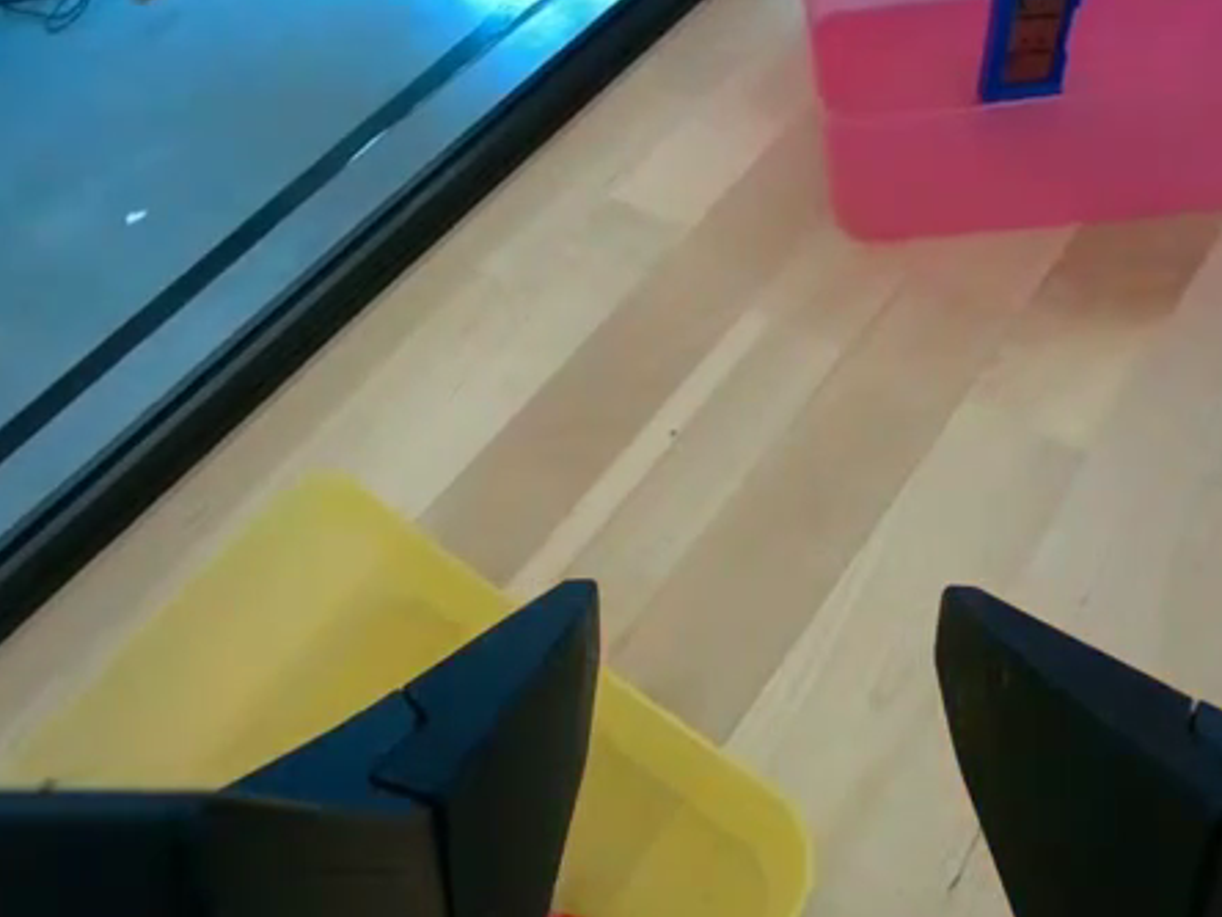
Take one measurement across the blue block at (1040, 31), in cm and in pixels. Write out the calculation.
Physical span ≈ 3.5 cm
Edges: (988, 24), (1069, 36)
Span in pixels = sqrt((1069 - 988)^2 + (36 - 24)^2) = 82 px
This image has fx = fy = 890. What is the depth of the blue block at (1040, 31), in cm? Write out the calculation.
Depth = focal length * physical span / span in pixels = 890 * 3.5 / 82 = 38.0 cm
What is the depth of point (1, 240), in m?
1.837
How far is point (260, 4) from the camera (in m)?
2.201
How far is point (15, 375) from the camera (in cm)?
162.0
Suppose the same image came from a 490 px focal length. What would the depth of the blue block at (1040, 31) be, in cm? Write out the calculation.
Depth = focal length * physical span / span in pixels = 490 * 3.5 / 82 = 20.9 cm
